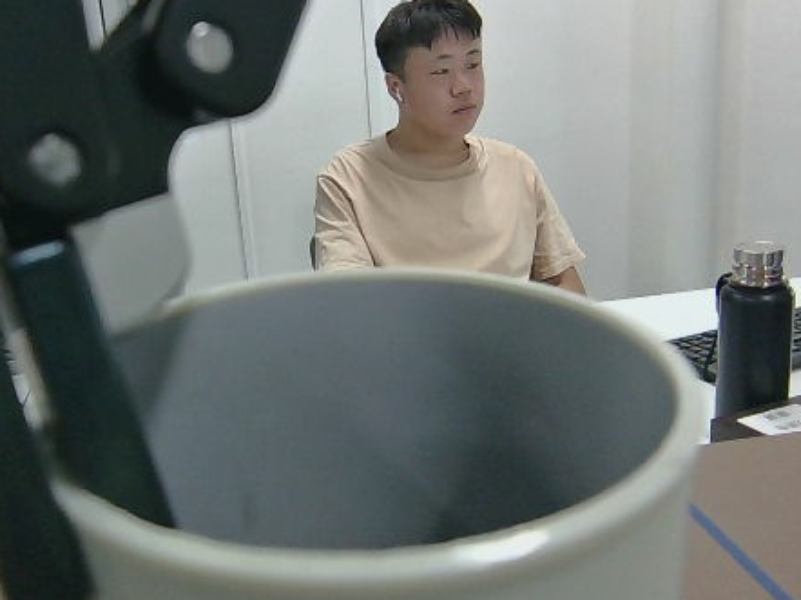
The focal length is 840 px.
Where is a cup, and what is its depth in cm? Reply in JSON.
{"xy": [426, 468], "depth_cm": 15.0}
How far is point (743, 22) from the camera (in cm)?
222.9
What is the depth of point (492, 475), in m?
0.14
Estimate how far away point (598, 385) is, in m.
0.12
